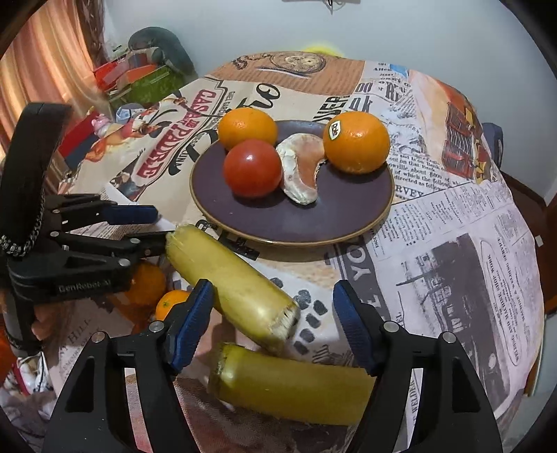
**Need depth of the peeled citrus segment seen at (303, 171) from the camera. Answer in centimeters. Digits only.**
18.5

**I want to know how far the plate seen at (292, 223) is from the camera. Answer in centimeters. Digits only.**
16.7

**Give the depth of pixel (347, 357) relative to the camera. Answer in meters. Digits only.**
0.115

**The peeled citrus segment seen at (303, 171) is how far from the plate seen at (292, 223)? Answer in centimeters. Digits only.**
5.2

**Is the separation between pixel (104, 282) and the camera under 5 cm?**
Nope.

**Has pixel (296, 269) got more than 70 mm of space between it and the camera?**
Yep.

